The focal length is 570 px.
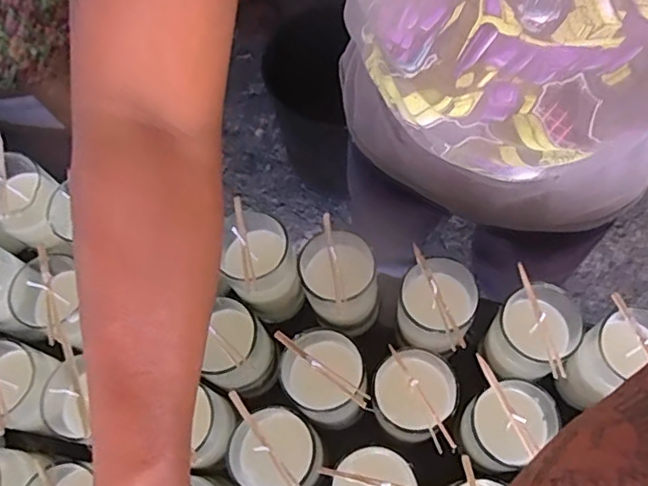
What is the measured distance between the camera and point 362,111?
61.9 centimetres

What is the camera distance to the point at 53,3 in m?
1.494

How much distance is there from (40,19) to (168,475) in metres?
1.471

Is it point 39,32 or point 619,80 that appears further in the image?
point 39,32

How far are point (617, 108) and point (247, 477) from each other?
368mm

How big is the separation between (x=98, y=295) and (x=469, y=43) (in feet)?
0.828

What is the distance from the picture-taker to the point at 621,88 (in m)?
0.288

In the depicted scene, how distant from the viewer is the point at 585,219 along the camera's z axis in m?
0.576

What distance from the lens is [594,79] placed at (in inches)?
11.92

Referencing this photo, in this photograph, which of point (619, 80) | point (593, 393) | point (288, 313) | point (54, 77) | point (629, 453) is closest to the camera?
point (629, 453)

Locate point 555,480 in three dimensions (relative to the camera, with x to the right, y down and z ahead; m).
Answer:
(0.106, 0.109, 0.252)

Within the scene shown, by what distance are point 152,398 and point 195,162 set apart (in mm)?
129

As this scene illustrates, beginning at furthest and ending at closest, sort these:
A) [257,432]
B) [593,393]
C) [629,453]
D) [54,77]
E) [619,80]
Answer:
1. [54,77]
2. [593,393]
3. [257,432]
4. [619,80]
5. [629,453]

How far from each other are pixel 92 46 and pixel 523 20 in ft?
0.702

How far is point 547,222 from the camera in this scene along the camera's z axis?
22.88 inches

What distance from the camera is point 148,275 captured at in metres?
0.303

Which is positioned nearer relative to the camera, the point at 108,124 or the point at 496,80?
the point at 108,124

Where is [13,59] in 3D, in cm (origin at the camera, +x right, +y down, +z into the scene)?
(-72.1, -42.6, 140.1)

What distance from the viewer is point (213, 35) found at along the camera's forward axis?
0.288 meters

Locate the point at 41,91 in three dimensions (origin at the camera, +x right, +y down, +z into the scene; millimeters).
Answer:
(-654, -352, 1389)

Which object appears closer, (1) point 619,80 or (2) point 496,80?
(1) point 619,80

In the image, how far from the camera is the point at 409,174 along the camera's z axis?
606 millimetres

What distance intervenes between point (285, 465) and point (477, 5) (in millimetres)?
332
